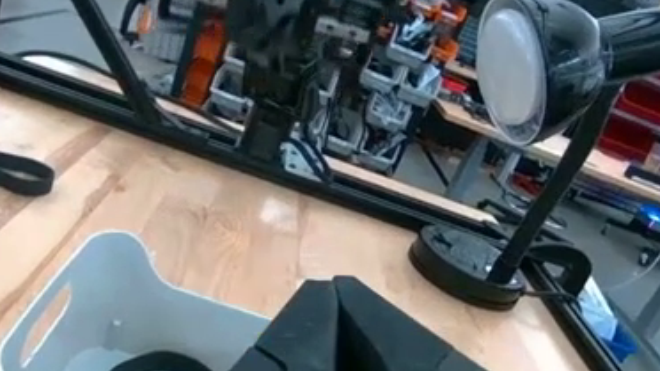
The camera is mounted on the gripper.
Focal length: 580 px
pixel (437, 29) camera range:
7ft
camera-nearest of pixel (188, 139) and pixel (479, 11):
pixel (188, 139)
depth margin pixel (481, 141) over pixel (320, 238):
6ft
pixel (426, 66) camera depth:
7ft
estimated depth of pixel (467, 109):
8ft
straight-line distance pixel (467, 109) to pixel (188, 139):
6ft
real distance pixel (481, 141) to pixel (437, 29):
2ft
